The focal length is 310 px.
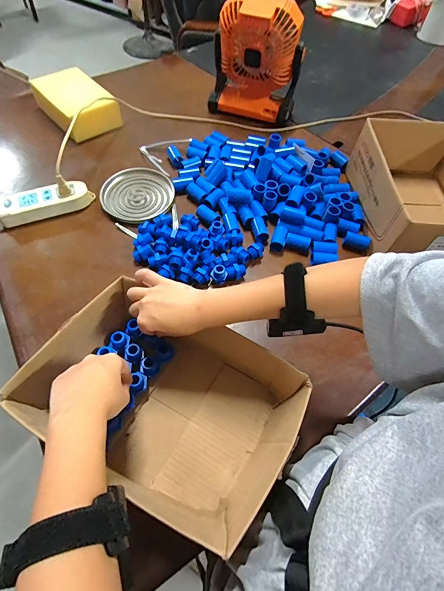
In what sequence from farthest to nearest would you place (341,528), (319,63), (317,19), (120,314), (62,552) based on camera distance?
1. (317,19)
2. (319,63)
3. (120,314)
4. (341,528)
5. (62,552)

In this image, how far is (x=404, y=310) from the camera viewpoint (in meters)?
0.279

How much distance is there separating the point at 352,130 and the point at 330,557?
36.30 inches

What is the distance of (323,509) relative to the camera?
24.7 cm

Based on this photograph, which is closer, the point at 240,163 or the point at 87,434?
the point at 87,434

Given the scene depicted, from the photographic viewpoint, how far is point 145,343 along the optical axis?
1.513ft

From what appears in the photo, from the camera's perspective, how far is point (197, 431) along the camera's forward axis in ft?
1.380

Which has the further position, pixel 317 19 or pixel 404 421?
pixel 317 19

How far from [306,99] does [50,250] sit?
94.3 cm

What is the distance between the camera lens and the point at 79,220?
0.614 m

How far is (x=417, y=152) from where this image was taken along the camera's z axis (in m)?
0.672

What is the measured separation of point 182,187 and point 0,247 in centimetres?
35.7

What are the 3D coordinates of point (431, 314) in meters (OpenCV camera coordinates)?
(0.178, 0.016, 0.267)

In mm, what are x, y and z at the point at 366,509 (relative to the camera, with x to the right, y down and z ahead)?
(106, 157, 232)

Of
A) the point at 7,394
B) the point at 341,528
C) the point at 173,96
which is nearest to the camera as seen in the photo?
the point at 341,528

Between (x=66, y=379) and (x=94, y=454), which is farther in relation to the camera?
(x=66, y=379)

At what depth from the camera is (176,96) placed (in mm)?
866

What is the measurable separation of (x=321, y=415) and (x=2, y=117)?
0.961m

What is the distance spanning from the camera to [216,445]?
411mm

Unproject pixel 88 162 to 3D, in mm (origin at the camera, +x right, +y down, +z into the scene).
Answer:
(-308, -307, 724)

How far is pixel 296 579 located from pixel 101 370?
0.790 ft

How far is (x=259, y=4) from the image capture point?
619mm

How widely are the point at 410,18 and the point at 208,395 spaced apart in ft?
5.123
